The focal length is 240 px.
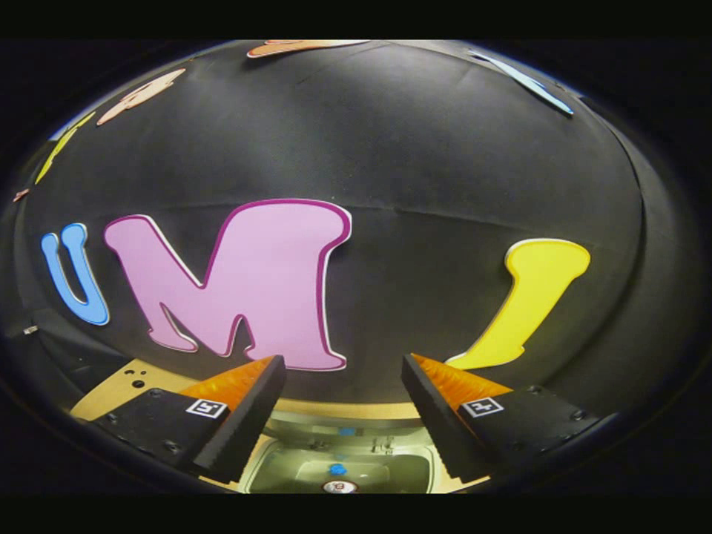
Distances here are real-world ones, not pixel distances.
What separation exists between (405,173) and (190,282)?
0.288 metres

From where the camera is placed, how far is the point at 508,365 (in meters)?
0.361

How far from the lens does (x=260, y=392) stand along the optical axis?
0.094 metres

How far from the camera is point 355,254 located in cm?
23.7

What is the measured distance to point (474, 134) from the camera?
0.182m

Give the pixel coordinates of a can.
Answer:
[340, 486]

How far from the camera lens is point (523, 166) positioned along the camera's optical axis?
19.3 centimetres

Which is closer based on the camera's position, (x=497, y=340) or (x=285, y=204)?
(x=285, y=204)

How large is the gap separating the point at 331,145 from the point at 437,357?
34.4 centimetres

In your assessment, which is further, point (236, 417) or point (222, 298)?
point (222, 298)

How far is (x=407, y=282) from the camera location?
0.254 m

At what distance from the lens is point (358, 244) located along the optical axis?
232mm

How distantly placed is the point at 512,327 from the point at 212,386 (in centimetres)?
38.3

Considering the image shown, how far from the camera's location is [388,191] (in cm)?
21.0

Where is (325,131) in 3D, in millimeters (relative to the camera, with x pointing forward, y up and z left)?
(185, 144, 26)

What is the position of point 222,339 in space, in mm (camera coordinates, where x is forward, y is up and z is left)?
(295, -122, 199)

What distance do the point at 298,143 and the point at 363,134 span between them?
0.203ft

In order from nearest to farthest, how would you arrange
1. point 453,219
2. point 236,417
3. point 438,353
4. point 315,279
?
point 236,417 < point 453,219 < point 315,279 < point 438,353
